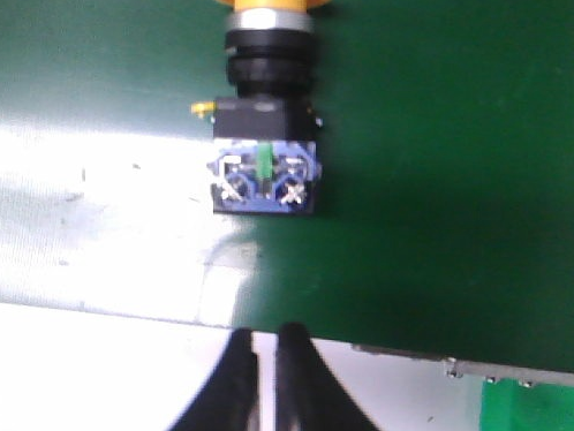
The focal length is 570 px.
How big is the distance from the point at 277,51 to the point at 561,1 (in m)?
0.11

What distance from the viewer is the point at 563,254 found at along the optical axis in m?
0.21

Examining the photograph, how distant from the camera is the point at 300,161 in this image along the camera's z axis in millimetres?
180

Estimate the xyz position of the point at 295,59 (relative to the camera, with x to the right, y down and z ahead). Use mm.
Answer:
(3, -49, 178)

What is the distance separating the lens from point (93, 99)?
0.20m

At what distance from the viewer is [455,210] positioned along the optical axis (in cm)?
20.8

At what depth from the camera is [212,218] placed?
0.678 ft

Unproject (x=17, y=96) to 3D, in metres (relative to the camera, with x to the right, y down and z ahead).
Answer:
(-0.097, -0.043, 0.203)

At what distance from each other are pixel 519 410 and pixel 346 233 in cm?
14.2

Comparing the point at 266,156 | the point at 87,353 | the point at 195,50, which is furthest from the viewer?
the point at 87,353

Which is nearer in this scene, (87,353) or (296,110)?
(296,110)

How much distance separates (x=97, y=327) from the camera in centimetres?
27.7

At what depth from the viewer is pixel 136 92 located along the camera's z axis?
0.670ft

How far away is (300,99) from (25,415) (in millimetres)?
212

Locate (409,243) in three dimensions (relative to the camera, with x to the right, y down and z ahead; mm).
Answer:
(44, 10, 208)

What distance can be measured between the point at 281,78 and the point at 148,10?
0.207 feet

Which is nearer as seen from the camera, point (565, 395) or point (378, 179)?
point (378, 179)

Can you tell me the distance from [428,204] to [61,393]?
19.9 cm

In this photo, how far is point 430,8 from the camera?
20.5 cm

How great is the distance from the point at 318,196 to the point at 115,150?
76 mm

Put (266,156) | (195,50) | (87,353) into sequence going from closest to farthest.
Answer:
(266,156)
(195,50)
(87,353)

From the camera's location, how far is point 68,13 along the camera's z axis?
0.20 m

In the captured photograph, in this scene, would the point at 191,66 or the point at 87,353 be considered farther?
the point at 87,353
